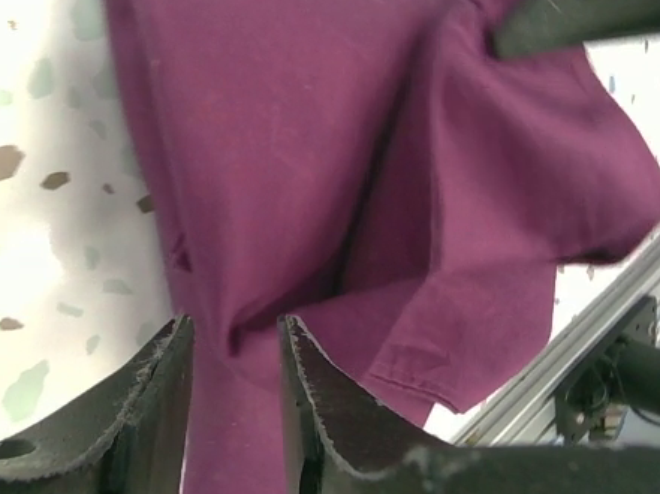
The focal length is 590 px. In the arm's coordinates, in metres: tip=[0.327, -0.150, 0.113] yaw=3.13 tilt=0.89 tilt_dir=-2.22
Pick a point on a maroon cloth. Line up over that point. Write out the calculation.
Maroon cloth: at (370, 178)
Spot straight below the gripper: (90, 250)
Gap right in the image ≈ 0.092 m
Gap up in the image ≈ 0.029 m
Image right, in the arm's axes = (cos(yaw), sin(yaw)) = (cos(3.13), sin(3.13)) = (-1.000, 0.012)
Image up, in the arm's axes = (-sin(yaw), cos(yaw)) = (-0.012, -1.000)
Move = gap right × image right + gap up × image up = 0.092 × (-1.000, 0.012) + 0.029 × (-0.012, -1.000) = (-0.092, -0.028) m
Target = tip + move = (0.327, -0.150) + (-0.092, -0.028) = (0.235, -0.178) m
Length of the move = √((-0.092)² + (-0.028)²) = 0.096 m
Lined up already (within 0.02 m)? 0.096 ≥ 0.02, so no
